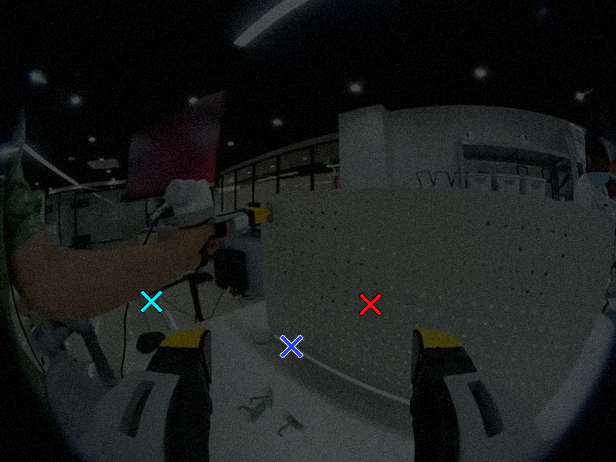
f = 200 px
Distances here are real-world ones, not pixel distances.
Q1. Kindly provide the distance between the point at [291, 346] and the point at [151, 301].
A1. roughly 2725mm

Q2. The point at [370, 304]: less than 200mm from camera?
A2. no

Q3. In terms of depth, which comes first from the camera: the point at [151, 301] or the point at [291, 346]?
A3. the point at [291, 346]

